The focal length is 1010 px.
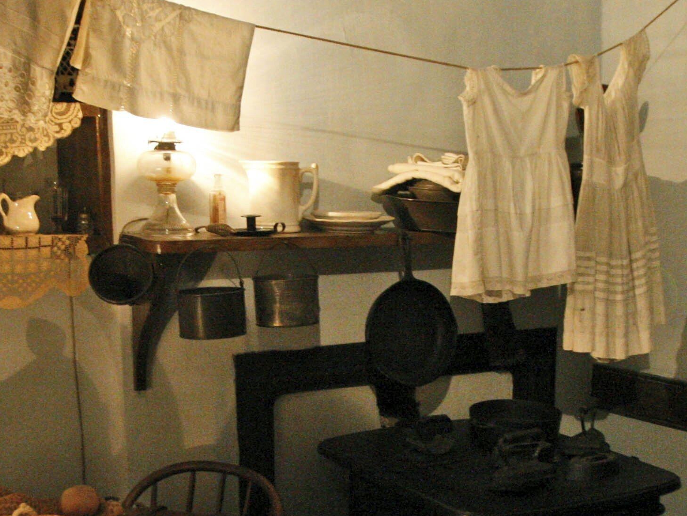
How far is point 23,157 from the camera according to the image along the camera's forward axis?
2932mm

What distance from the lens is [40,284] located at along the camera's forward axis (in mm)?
2657

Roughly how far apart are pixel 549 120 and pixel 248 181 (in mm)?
885

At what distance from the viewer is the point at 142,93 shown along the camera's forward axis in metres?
2.53

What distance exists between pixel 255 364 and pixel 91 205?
0.67 m

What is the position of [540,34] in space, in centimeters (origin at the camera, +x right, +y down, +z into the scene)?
(67, -74, 356)

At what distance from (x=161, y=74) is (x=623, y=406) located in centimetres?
200

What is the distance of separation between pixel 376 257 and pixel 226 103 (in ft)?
2.72

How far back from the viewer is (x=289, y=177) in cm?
286

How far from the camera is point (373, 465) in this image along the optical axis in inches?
109

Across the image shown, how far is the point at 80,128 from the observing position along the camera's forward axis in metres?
2.83

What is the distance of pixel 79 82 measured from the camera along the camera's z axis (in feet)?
8.06

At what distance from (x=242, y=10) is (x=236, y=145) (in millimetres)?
377

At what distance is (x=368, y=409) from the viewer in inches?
128

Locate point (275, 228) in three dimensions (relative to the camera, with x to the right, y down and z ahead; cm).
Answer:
(-19, -7, 285)

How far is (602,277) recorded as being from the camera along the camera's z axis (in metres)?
3.07

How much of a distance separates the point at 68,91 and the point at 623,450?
224 cm

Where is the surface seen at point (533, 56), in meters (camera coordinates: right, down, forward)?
(0.64, -0.66, 3.54)
